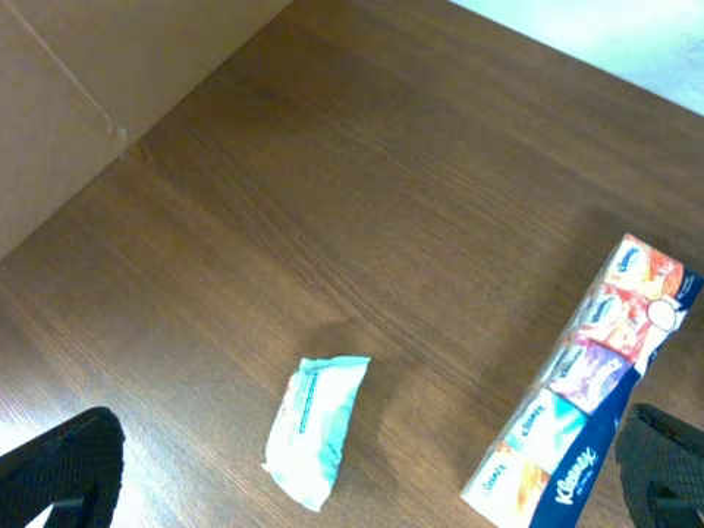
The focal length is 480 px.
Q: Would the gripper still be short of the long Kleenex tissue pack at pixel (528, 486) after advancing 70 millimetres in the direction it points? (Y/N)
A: Y
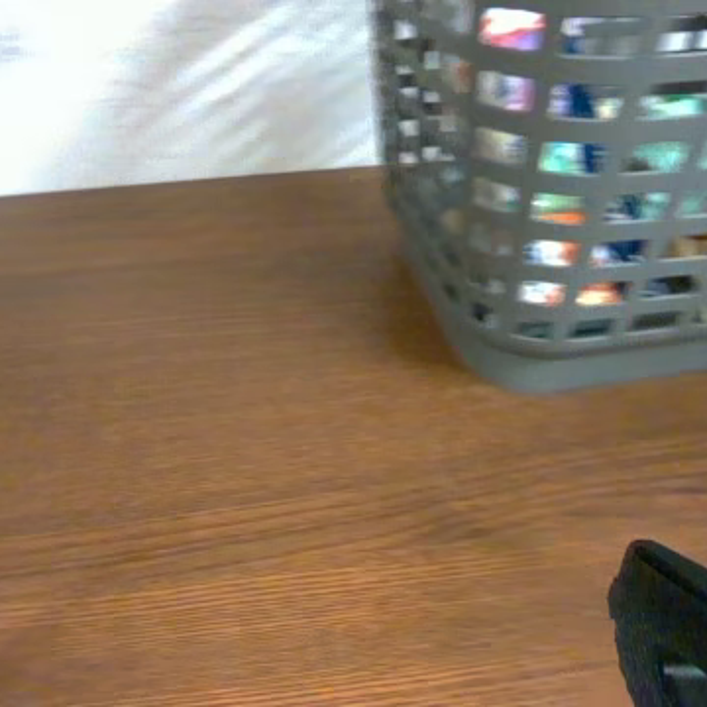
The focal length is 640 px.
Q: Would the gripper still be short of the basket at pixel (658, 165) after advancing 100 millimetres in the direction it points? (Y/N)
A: Y
